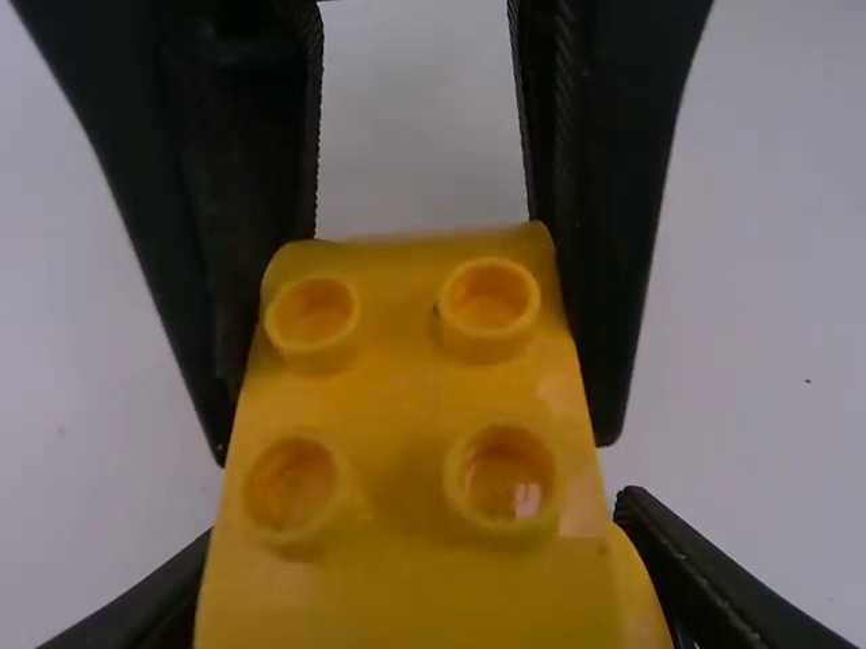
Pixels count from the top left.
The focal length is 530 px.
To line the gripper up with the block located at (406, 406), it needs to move 0.4 cm to the left.
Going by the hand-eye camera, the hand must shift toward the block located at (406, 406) up.
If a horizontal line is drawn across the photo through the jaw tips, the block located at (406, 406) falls above it.
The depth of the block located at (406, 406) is 5.6 cm.
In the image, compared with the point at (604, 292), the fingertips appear lower.
